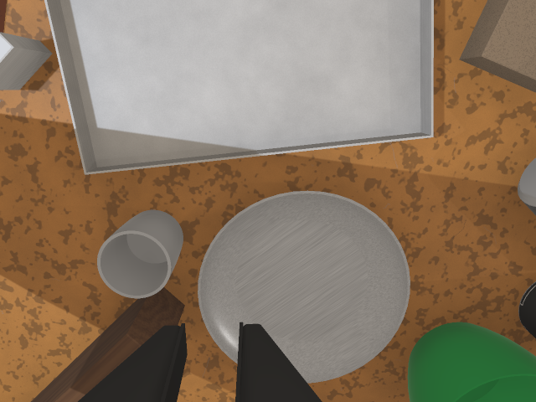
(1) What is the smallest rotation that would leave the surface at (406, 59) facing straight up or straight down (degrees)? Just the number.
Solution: 0
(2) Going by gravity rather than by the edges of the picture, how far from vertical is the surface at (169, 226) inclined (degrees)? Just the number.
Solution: 3
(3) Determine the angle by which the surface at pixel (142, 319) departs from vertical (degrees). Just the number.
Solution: 0
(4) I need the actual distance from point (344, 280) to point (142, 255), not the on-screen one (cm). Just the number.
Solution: 17.8
